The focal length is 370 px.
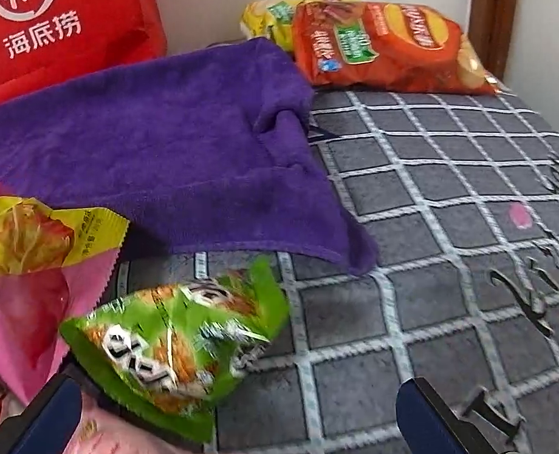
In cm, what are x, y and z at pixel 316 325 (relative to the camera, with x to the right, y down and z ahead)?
(1.7, 4.4, 16.2)

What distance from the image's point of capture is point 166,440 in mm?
126

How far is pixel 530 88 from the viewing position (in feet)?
1.46

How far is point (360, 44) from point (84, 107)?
0.862ft

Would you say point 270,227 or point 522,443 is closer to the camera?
point 522,443

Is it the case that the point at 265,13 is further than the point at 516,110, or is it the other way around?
the point at 265,13

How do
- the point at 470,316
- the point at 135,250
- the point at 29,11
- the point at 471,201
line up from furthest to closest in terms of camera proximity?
the point at 29,11
the point at 471,201
the point at 135,250
the point at 470,316

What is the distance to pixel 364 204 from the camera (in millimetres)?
214

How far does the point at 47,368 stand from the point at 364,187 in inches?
7.58

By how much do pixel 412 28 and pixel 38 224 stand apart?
13.42 inches

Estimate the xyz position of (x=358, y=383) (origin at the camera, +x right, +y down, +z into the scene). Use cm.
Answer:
(3.4, 6.4, 14.3)

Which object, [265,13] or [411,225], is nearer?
[411,225]

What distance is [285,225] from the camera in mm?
180

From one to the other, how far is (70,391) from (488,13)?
2.147ft

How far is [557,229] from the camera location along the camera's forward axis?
0.649ft

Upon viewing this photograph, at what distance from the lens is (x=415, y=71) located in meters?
0.30

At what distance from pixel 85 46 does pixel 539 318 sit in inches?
17.41

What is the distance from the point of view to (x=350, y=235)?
17.5cm

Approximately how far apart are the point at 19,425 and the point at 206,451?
0.08 metres

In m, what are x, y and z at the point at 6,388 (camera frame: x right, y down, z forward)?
(-0.126, 0.072, 0.126)

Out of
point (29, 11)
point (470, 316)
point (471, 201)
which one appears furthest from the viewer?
point (29, 11)

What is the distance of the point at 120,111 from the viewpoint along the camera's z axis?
308mm

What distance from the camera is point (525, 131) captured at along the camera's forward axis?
28.3cm
